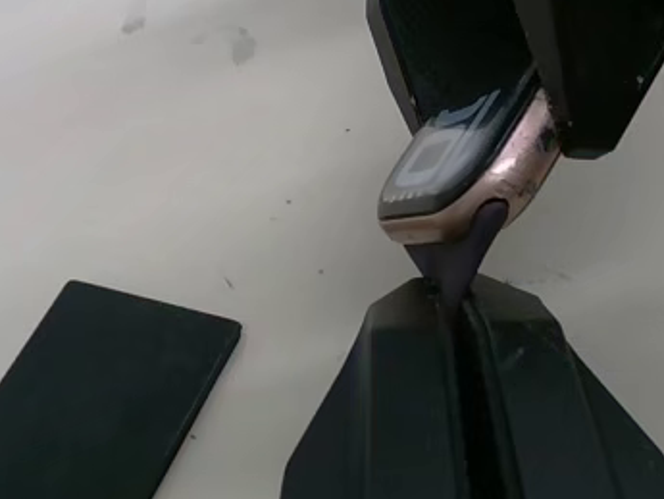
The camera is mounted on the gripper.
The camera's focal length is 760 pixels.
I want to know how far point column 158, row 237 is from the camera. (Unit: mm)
210
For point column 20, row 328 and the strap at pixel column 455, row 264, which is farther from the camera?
point column 20, row 328
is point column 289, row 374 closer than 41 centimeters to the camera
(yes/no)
yes
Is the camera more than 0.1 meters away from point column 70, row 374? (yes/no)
yes
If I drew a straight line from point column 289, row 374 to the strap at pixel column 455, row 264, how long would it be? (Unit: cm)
8.7
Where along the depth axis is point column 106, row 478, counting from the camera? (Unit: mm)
167
